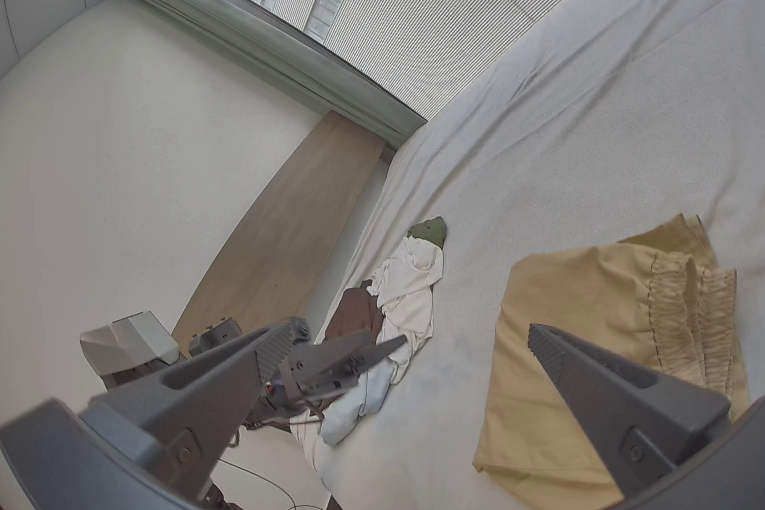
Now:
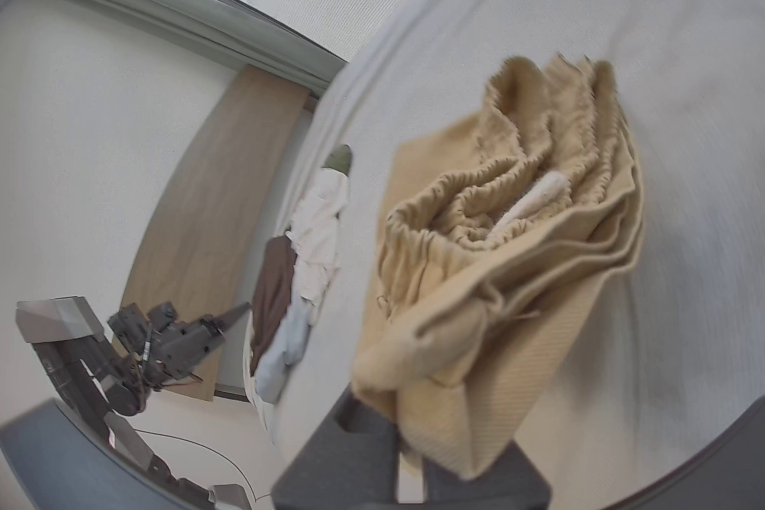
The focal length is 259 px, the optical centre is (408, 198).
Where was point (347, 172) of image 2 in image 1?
[442, 245]
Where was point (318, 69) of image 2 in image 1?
[399, 123]
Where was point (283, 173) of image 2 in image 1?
[356, 219]
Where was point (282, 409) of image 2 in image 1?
[344, 453]
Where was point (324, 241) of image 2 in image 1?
[418, 310]
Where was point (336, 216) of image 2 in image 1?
[431, 287]
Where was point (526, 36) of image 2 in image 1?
[637, 165]
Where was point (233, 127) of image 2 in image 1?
[314, 169]
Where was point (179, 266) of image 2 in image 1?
[246, 293]
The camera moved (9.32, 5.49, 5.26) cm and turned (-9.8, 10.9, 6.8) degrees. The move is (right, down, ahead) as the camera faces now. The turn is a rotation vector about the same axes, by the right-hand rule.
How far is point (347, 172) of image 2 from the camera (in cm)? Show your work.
Match in image 1: (442, 245)
Lens distortion: small
Without the rotation = (442, 245) rotated by (9.8, -10.9, -6.8) degrees = (395, 199)
Parallax in x = 395 - 347 = 48 px
Pixels from centre = 395 - 408 = -13 px
Depth = (focal length * move right - pixels from centre * move ahead) / parallax = (259 * 9.32 - (-13) * 5.26) / 48 = (2413.88 - (-68.38)) / 48 = 2482.26 / 48 = 51.7 cm
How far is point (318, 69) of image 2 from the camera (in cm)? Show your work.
Match in image 1: (399, 123)
Lens distortion: too large to triangulate
Depth by eye ~ 122.3 cm
